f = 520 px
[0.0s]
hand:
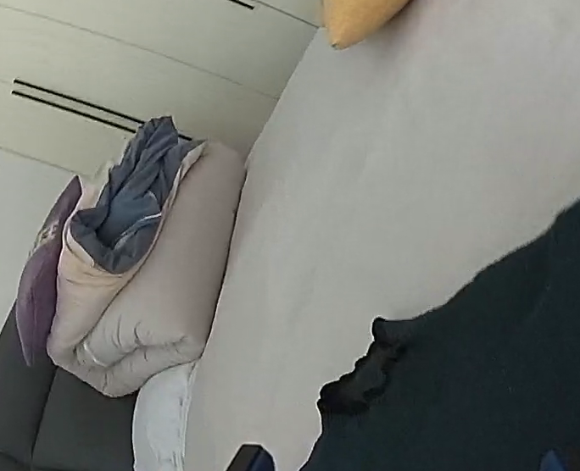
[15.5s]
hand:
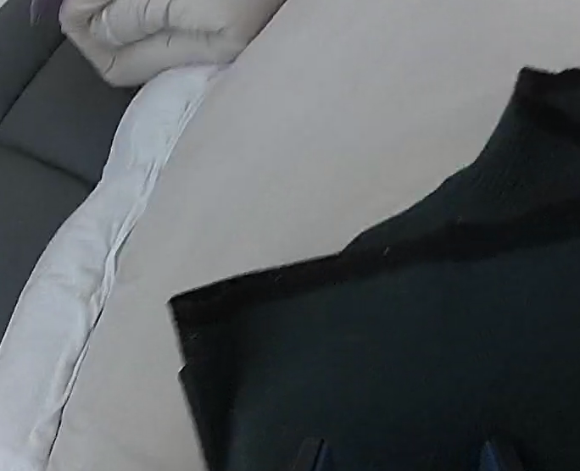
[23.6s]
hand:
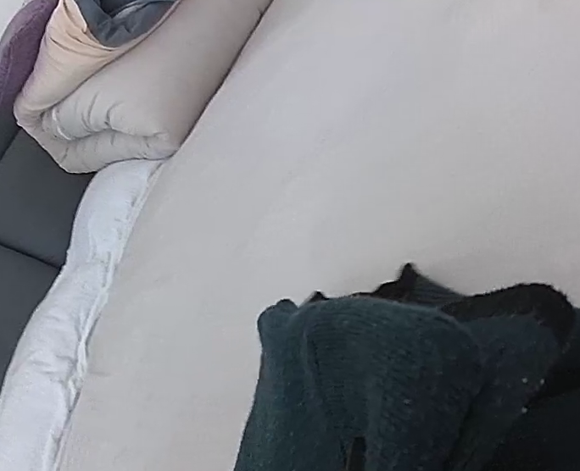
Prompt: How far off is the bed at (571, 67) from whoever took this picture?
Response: Looks like 23.9 cm.

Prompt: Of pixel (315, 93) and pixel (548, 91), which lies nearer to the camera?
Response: Pixel (548, 91) is nearer.

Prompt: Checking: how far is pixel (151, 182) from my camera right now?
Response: Roughly 117.7 cm.

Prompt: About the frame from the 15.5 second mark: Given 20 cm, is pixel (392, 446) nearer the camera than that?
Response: yep

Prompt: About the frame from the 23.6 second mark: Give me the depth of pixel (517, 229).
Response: I'd say 21.8 cm.

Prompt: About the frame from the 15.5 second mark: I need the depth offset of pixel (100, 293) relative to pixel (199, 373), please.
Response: Around 68.0 cm deeper.

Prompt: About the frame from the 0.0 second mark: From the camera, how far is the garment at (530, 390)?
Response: The camera is 20.7 cm from the garment at (530, 390).

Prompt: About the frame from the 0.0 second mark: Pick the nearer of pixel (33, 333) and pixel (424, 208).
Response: It looks like pixel (424, 208) is nearer.

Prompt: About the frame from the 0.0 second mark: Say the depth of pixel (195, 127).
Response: The depth is 252.3 cm.

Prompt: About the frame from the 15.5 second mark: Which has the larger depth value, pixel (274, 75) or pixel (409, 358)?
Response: Pixel (274, 75) is farther.

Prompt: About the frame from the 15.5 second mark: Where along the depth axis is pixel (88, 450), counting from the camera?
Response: The camera is 50.0 cm from pixel (88, 450).

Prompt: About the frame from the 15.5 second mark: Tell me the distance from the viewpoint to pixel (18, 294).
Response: About 115.5 cm.

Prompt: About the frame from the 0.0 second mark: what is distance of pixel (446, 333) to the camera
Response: Estimated at 29.7 cm.

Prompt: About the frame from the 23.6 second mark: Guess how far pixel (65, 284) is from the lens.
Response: Its depth is about 119.0 cm.

